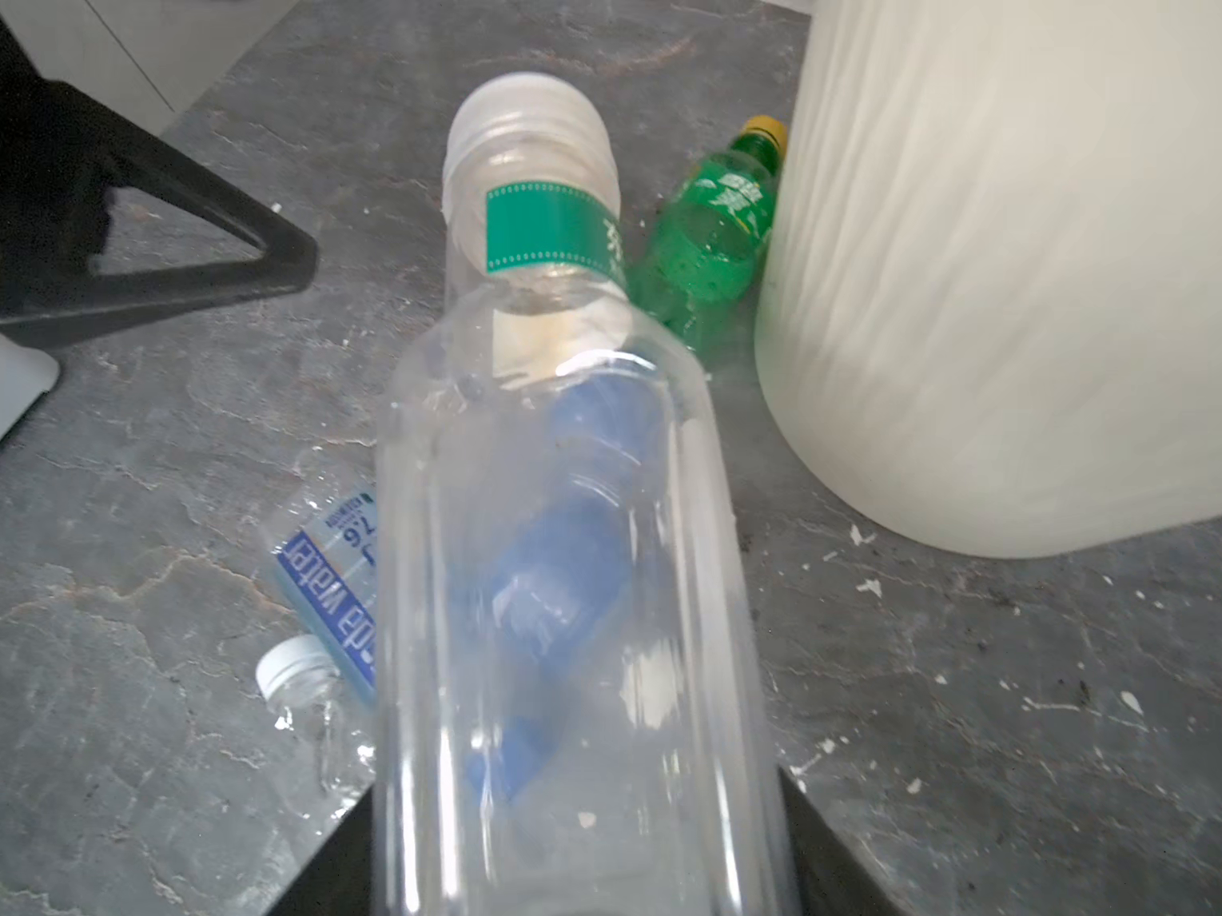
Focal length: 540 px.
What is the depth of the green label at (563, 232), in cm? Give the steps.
Physical size ~ 3.0 cm
Edge pixels: (487, 224), (619, 238)
Apparent size = sqrt((619 - 487)**2 + (238 - 224)**2) = 133 px
Distance from the camera = focal length * physical size / apparent size = 540 * 3.0 / 133 = 12.2 cm
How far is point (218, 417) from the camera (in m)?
0.336
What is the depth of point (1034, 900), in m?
0.216
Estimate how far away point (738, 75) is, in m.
0.387
